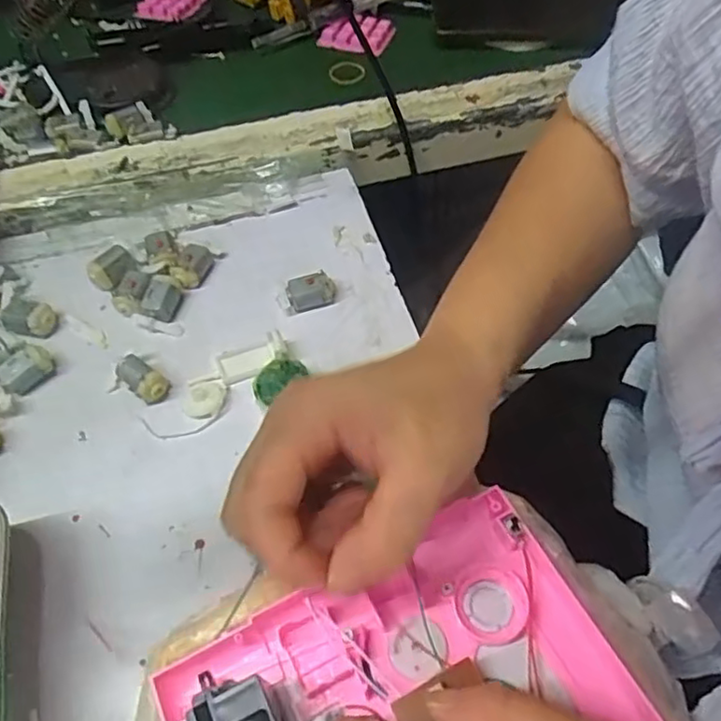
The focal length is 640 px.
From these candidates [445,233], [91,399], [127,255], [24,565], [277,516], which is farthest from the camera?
[445,233]

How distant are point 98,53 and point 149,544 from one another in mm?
447

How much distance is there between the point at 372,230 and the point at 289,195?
0.218 feet

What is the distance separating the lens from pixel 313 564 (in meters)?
0.227

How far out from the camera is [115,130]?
0.487 meters

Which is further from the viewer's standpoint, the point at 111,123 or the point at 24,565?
the point at 111,123

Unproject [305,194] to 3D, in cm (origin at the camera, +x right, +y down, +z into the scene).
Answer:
(-3.9, -11.9, 45.8)

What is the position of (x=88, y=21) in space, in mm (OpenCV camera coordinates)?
(-258, -321, 598)

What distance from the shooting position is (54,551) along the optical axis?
0.320m

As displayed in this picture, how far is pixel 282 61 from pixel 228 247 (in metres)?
0.235

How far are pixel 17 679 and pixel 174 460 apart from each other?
118 millimetres

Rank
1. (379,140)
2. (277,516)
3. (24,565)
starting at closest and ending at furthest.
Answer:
(277,516)
(24,565)
(379,140)

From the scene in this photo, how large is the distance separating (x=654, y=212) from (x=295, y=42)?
375 millimetres

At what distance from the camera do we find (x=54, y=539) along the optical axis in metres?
0.324

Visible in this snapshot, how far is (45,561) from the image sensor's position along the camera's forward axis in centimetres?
31.7

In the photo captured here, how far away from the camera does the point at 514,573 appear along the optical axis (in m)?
0.276

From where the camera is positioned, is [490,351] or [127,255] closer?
[490,351]

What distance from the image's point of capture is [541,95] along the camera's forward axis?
0.500 m

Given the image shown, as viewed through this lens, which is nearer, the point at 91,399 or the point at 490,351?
the point at 490,351

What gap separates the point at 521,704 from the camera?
213 millimetres

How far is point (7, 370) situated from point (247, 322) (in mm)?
138

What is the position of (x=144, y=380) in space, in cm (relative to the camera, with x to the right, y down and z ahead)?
(-11.9, 1.1, 35.2)

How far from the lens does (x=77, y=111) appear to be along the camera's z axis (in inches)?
19.67
